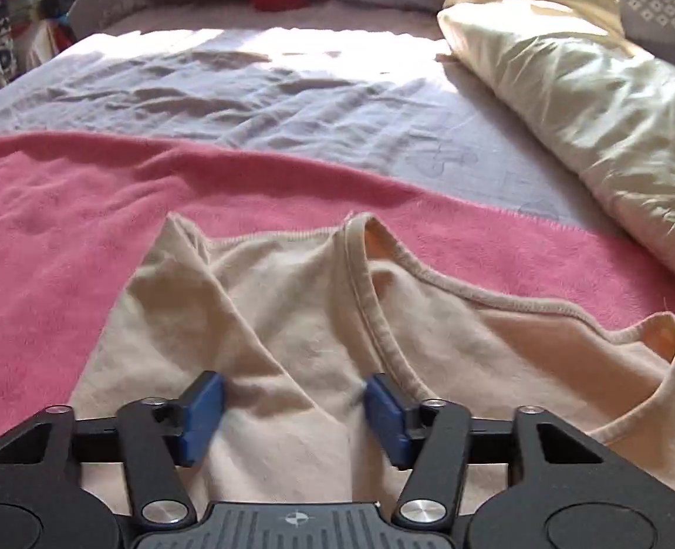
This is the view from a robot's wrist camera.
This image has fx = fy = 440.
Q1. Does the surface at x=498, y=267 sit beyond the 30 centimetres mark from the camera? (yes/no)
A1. No

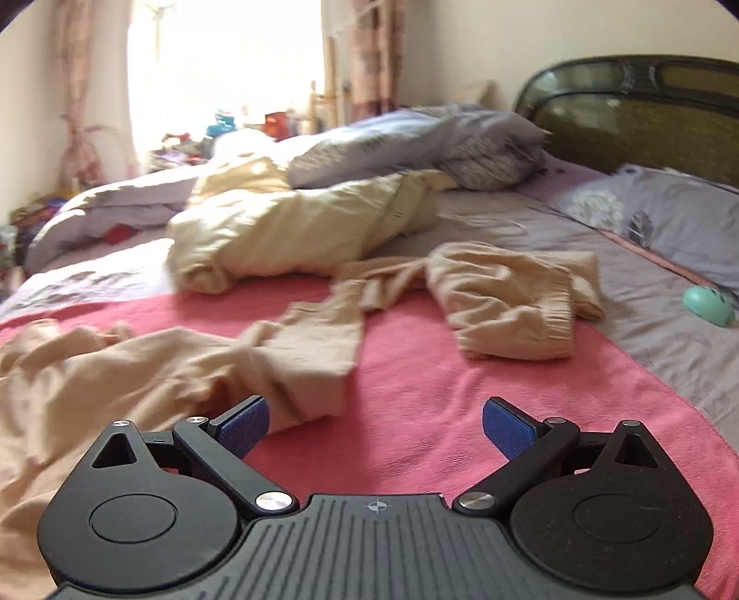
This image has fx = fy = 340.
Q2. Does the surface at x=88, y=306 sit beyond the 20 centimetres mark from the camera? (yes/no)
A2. Yes

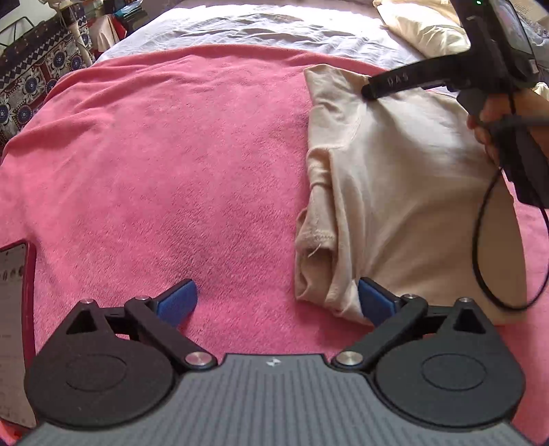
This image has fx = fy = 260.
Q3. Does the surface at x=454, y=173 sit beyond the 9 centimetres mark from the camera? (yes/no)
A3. Yes

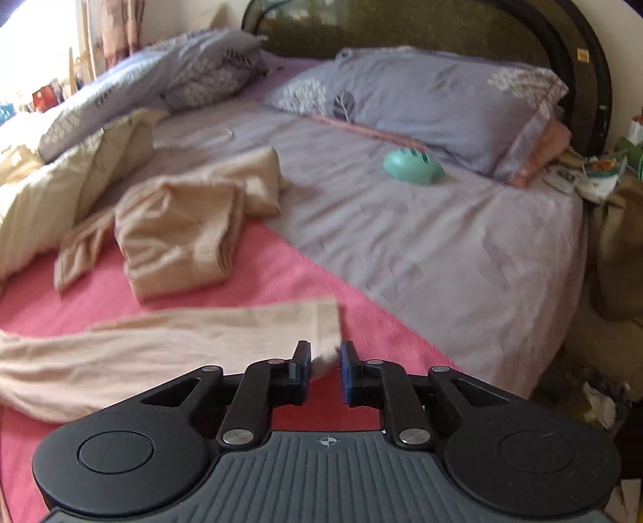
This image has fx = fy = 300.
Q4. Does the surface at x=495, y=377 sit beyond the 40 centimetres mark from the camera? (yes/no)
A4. No

